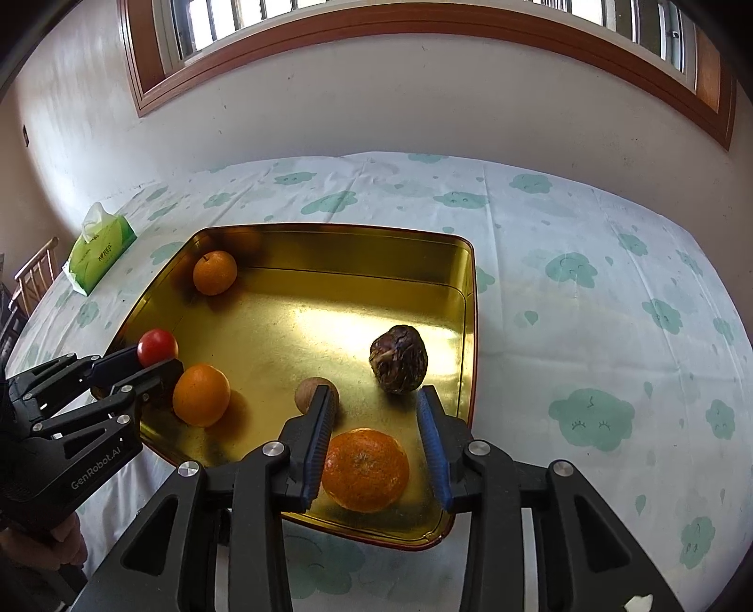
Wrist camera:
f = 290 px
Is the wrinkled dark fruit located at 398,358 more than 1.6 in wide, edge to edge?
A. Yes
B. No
B
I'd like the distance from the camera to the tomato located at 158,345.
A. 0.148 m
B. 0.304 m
A
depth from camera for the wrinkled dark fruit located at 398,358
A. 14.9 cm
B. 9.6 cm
A
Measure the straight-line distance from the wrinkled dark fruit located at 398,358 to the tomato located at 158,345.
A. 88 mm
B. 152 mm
B
